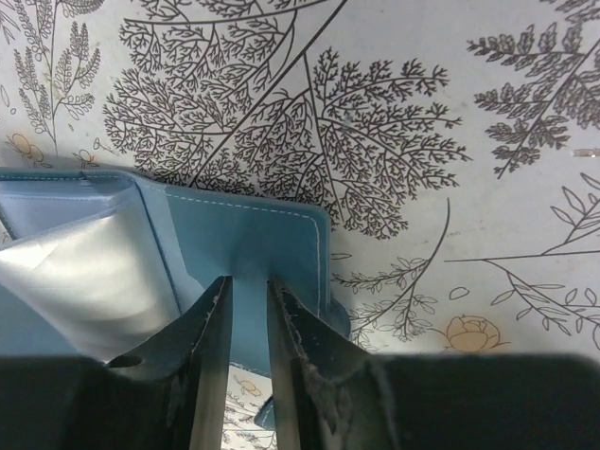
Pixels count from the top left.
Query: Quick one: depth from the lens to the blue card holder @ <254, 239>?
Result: approx. 14.5 cm
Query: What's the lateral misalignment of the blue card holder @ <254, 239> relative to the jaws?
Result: 0.2 cm right
